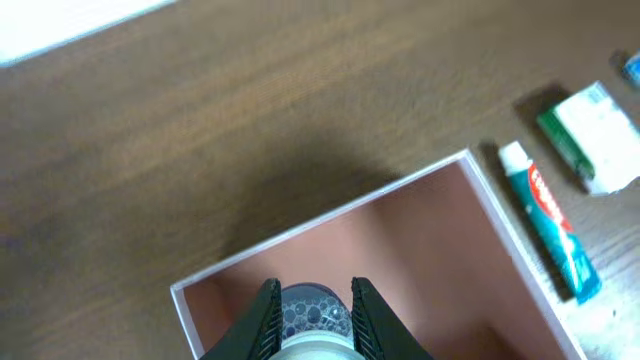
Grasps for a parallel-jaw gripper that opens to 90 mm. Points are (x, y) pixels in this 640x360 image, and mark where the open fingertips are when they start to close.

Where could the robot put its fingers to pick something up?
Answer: [[498, 219], [585, 219]]

